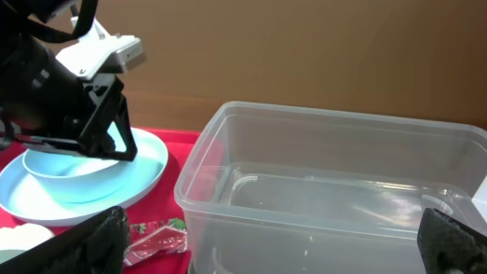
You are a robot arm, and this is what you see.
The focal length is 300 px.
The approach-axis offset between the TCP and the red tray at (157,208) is 0.191 m.
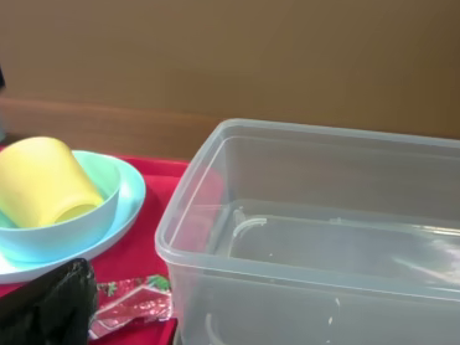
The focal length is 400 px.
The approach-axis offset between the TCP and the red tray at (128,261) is 0.187 m.
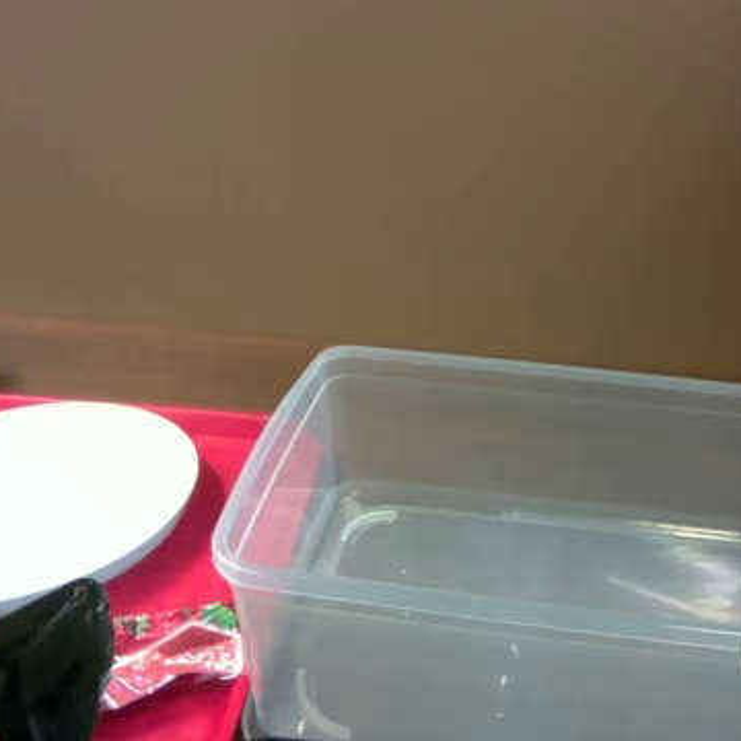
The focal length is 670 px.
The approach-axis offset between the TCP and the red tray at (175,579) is 0.193 m.
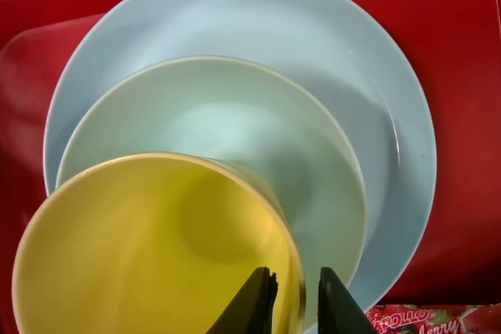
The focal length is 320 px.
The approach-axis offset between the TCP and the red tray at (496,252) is 0.070 m.
